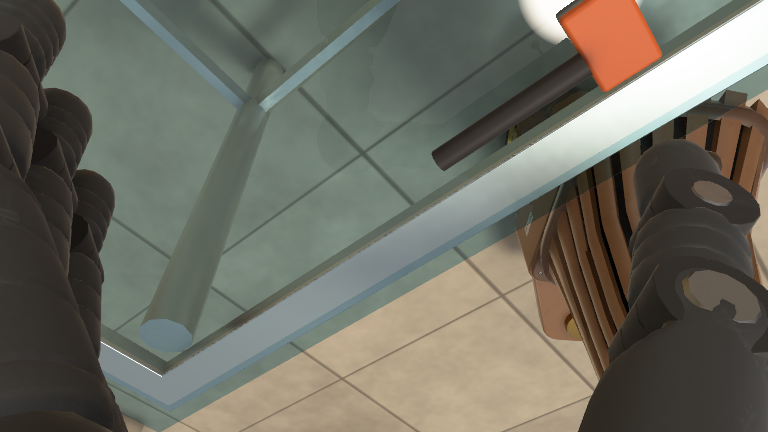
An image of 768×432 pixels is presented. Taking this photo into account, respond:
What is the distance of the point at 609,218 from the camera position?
90.7 centimetres

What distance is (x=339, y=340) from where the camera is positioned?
164.9cm

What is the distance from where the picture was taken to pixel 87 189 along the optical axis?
13.5 cm

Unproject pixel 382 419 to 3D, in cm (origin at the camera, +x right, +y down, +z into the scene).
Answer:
(-0.5, 70.9, 191.0)

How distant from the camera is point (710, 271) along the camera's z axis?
0.305ft

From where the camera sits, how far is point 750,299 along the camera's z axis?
89mm

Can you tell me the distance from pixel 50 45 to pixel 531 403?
195.6 cm

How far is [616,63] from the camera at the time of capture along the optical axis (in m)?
0.338

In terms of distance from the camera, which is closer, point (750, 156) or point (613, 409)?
point (613, 409)

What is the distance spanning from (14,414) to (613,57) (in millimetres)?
356

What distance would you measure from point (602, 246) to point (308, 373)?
44.34 inches

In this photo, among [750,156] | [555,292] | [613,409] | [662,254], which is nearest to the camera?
[613,409]

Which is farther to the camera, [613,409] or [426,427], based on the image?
[426,427]

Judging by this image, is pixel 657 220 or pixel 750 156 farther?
pixel 750 156

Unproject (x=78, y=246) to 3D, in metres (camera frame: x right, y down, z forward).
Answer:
(-0.066, 0.007, 0.119)

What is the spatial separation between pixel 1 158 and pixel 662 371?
0.307 feet

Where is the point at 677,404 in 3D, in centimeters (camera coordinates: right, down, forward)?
(3.9, 2.5, 7.3)

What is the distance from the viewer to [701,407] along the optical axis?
7.2 centimetres

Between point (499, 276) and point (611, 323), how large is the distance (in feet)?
2.035

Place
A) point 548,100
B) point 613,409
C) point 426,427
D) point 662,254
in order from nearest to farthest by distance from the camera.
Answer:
1. point 613,409
2. point 662,254
3. point 548,100
4. point 426,427

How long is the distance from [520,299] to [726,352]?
1.517m

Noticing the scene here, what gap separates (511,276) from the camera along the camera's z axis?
4.884 feet

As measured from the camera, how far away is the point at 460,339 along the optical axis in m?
1.649
